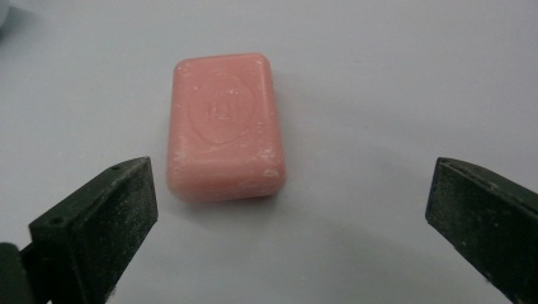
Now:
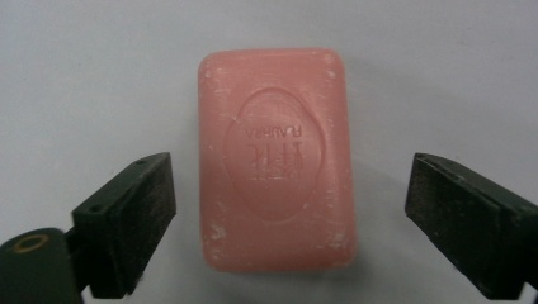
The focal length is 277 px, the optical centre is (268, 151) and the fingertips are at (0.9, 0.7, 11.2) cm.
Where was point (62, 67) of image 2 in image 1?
[78, 92]
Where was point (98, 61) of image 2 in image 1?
[105, 86]
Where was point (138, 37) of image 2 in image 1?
[136, 71]
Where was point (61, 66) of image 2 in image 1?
[77, 91]
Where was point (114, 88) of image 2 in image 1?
[114, 101]
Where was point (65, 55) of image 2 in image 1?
[82, 84]
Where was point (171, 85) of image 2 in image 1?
[157, 97]
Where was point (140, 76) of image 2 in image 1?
[134, 93]
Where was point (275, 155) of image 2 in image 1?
[222, 105]
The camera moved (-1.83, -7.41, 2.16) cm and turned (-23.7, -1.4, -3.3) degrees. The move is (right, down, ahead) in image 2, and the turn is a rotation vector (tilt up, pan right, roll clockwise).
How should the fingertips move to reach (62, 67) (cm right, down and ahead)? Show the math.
Same point in image 1: (78, 92)
Lens distortion: small
Corrected for the turn = (78, 92) rotated by (23.7, 1.4, 3.3) degrees = (57, -60)
Parallax in y = -60 - 67 = -127 px
Pixels from centre = -60 - 151 = -211 px
Depth = (focal length · move down - pixels from centre · move ahead) / parallax = (277 · (-7.41) - (-211) · 2.16) / (-127) = (-2052.57 - (-455.76)) / (-127) = -1596.81 / (-127) = 12.6 cm
Right of the camera = (x - centre x) · depth / focal length = (62 - 268) · 12.6 / 277 = -9.4 cm
Down from the camera = (y - centre y) · depth / focal length = (67 - 151) · 12.6 / 277 = -3.8 cm
From the fingertips = (right, down, depth) - fingertips = (-9.4, -3.8, 12.6) - (0.9, 0.7, 11.2) = (-10.3, -4.5, 1.4) cm
Is that point where the fingertips would close? no
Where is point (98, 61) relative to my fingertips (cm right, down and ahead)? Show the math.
Same point in image 1: (105, 86)
Lens distortion: small
Corrected for the turn = (105, 86) rotated by (23.7, 1.4, 3.3) degrees = (87, -67)
Parallax in y = -67 - 61 = -128 px
Pixels from centre = -67 - 151 = -218 px
Depth = (focal length · move down - pixels from centre · move ahead) / parallax = (277 · (-7.41) - (-218) · 2.16) / (-128) = (-2052.57 - (-470.88)) / (-128) = -1581.69 / (-128) = 12.4 cm
Right of the camera = (x - centre x) · depth / focal length = (98 - 268) · 12.4 / 277 = -7.6 cm
Down from the camera = (y - centre y) · depth / focal length = (61 - 151) · 12.4 / 277 = -4.0 cm
From the fingertips = (right, down, depth) - fingertips = (-7.6, -4.0, 12.4) - (0.9, 0.7, 11.2) = (-8.5, -4.7, 1.2) cm
Is that point where the fingertips would close? no
